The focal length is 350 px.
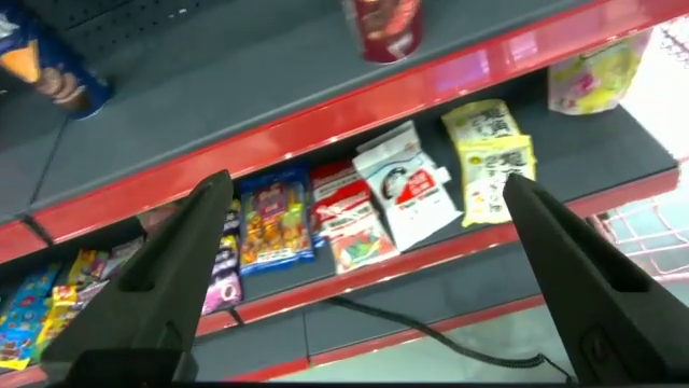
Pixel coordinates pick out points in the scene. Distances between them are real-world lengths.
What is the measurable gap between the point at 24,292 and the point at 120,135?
2.658ft

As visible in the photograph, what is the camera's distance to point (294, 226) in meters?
0.752

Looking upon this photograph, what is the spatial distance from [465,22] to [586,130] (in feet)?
1.724

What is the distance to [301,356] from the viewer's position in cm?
104.3

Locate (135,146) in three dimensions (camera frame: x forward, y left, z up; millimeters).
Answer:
(398, 233, 65)

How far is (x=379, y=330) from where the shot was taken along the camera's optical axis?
101.5 cm

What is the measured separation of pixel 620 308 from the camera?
74 millimetres

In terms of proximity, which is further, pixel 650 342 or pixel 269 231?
pixel 269 231

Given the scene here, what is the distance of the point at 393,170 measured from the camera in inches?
28.47

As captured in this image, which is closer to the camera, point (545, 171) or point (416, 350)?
point (545, 171)

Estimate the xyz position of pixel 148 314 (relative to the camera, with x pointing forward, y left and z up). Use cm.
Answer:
(7.5, 4.1, -2.3)

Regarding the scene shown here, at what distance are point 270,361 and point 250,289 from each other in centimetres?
43.0

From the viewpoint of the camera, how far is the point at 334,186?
79.2 cm

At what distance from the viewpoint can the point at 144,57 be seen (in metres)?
0.518

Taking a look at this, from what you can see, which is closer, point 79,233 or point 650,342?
point 650,342

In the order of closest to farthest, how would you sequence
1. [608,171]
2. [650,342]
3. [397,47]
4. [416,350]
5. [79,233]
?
[650,342] < [397,47] < [79,233] < [608,171] < [416,350]

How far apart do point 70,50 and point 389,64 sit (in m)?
0.394

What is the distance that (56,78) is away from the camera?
0.425m

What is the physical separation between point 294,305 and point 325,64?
52.2 cm

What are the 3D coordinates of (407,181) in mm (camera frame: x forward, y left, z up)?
(708, -127, 43)

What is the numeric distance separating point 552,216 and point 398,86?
0.259 metres

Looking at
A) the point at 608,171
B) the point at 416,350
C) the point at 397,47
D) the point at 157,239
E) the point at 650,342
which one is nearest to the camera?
the point at 650,342

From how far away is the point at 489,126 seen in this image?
74.7cm
